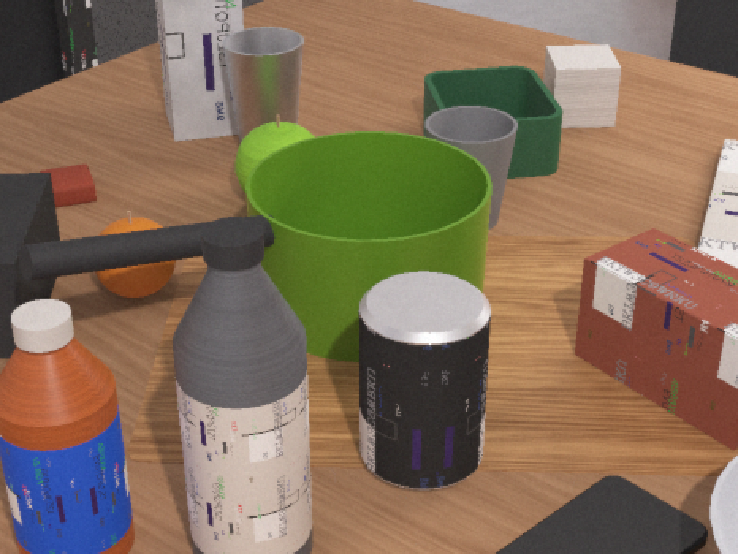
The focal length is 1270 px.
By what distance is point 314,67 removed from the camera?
4.340 feet

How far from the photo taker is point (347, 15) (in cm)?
146.1

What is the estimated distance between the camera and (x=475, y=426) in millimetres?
734

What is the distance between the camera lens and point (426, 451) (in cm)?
72.4

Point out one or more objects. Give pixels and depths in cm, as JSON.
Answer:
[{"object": "bottle", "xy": [244, 415], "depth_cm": 61.7}, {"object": "plug", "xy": [72, 185], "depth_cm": 104.7}]

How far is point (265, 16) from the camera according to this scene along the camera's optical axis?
4.790 ft

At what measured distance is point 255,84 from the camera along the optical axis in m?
1.084

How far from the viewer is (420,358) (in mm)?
691

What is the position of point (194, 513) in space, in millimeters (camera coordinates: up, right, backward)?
(-126, -93, -669)

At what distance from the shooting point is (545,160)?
1093mm

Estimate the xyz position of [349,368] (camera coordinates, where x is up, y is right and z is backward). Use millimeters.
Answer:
(-61, -13, -851)
